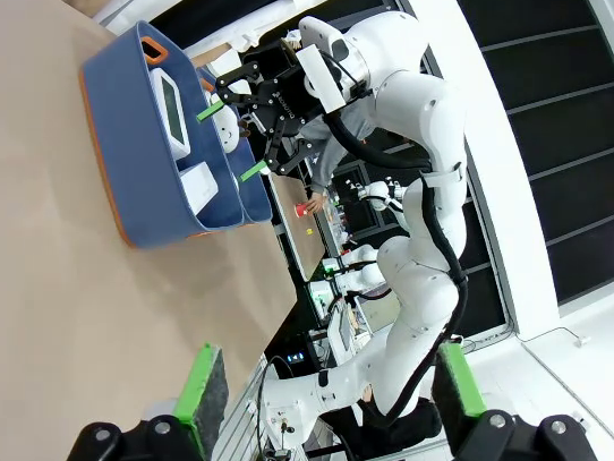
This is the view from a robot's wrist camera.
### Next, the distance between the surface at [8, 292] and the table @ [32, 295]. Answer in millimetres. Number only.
25

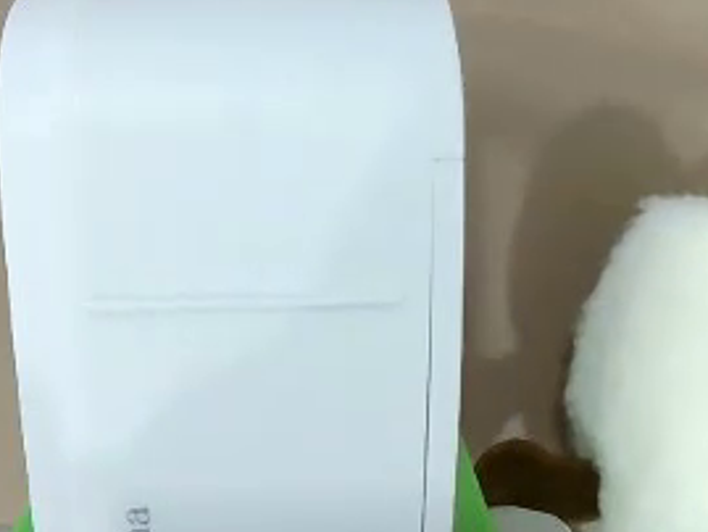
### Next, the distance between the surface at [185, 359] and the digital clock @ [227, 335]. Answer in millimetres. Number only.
5

